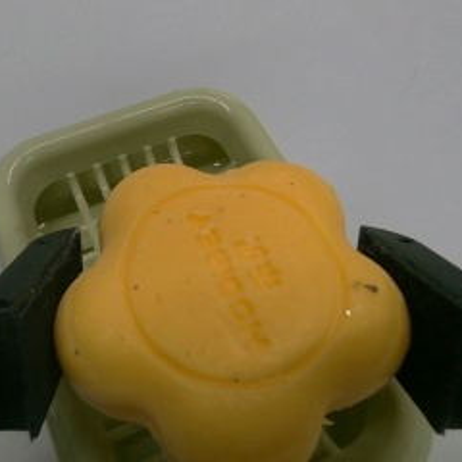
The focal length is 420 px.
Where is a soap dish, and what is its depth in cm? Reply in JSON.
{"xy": [193, 128], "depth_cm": 13.8}
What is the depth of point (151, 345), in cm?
6.3
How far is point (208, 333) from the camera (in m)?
0.063
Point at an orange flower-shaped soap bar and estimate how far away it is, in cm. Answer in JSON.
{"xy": [233, 332], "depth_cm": 6.3}
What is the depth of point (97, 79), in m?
0.177
